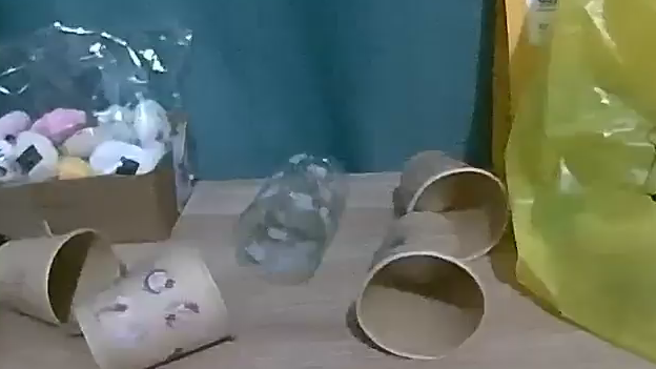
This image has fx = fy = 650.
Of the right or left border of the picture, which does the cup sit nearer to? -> Left
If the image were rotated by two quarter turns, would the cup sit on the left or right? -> Right
